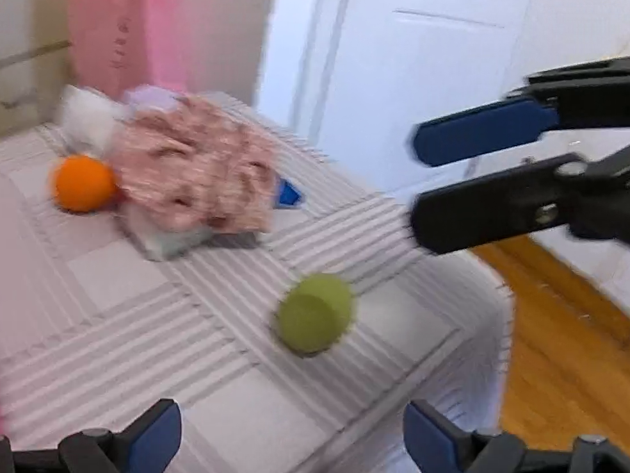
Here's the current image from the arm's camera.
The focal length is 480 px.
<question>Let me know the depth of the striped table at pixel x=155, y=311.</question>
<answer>About 27.5 cm.</answer>
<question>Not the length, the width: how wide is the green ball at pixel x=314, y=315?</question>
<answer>About 5.0 cm.</answer>
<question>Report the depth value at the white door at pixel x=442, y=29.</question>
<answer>About 90.2 cm.</answer>
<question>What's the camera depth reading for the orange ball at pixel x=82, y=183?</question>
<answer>About 30.0 cm.</answer>
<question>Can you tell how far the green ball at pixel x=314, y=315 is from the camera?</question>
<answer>About 25.9 cm.</answer>
